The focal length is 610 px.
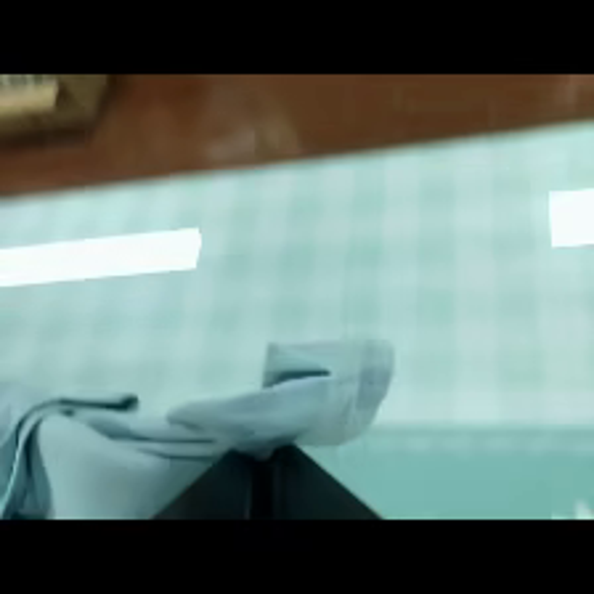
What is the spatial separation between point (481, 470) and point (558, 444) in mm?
69

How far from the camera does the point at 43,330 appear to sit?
783 millimetres

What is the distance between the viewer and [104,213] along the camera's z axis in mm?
850

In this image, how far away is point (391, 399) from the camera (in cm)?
59.9

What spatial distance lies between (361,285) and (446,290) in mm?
90

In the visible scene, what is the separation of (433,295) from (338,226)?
148 millimetres

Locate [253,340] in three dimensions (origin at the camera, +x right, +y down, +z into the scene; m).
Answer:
(-0.005, 0.011, 0.680)

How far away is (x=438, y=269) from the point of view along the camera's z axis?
2.139 ft

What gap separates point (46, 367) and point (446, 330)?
1.557 ft

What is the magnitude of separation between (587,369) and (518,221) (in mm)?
181

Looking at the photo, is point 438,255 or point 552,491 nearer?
point 552,491

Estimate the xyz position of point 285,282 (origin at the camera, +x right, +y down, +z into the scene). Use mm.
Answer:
(32, -57, 704)

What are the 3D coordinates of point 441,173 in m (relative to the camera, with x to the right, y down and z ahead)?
(0.215, -0.184, 0.709)

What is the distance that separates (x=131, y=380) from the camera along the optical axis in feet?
2.308

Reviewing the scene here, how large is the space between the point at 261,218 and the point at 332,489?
0.637 meters

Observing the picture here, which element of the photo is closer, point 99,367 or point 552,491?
point 552,491

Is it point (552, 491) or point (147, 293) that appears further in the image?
point (147, 293)

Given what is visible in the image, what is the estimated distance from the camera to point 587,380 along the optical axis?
0.550 metres

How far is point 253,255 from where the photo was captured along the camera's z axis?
73.6 centimetres

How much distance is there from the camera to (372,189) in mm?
729

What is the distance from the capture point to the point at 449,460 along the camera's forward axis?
55.3 cm
